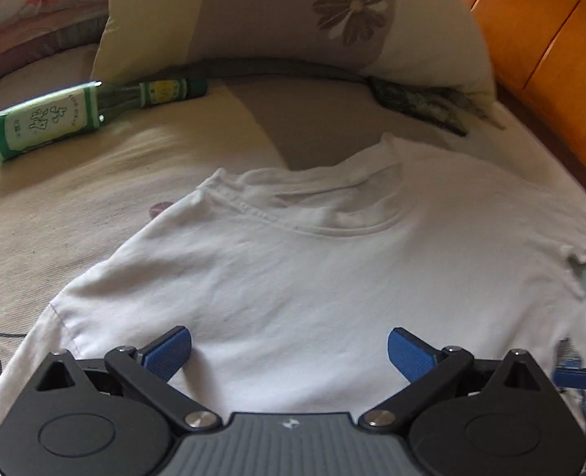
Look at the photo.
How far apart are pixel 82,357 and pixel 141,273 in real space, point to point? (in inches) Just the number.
2.3
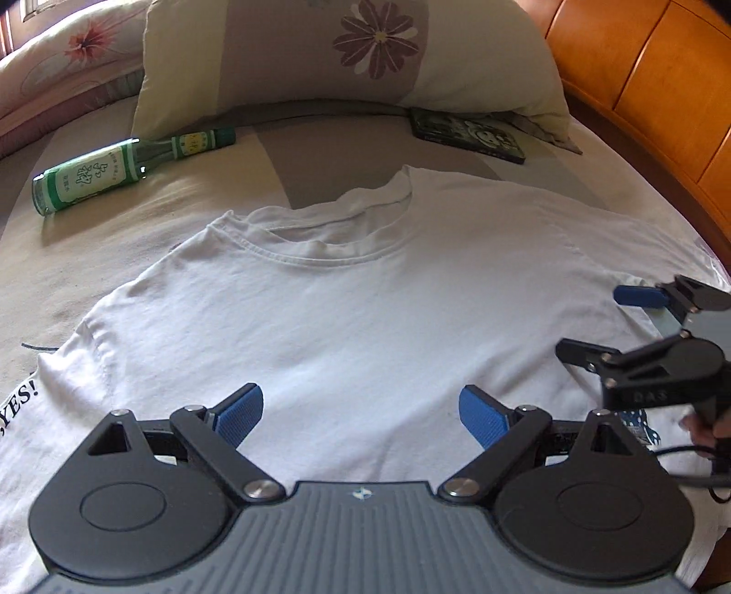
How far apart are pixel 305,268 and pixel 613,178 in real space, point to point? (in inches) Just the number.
21.5
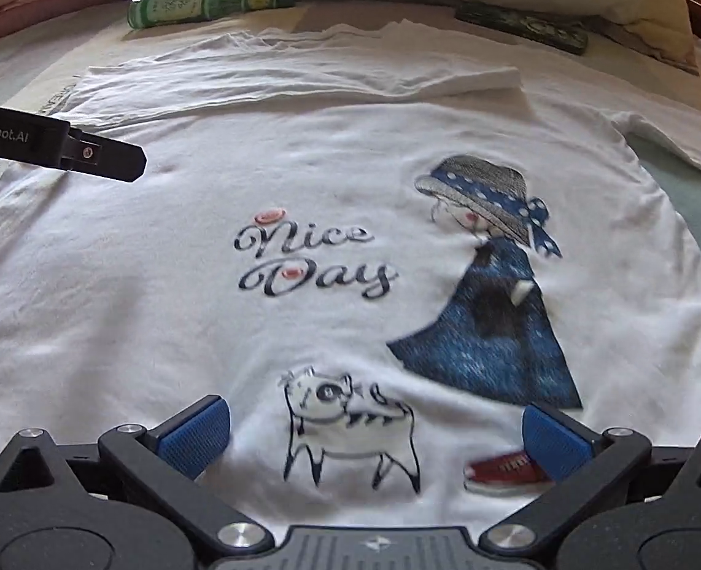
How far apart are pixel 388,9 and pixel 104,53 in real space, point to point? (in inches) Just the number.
14.5
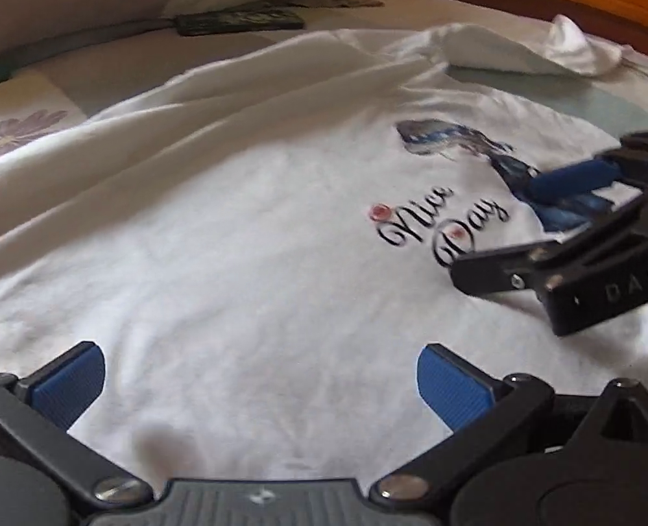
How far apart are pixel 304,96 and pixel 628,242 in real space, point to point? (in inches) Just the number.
9.7
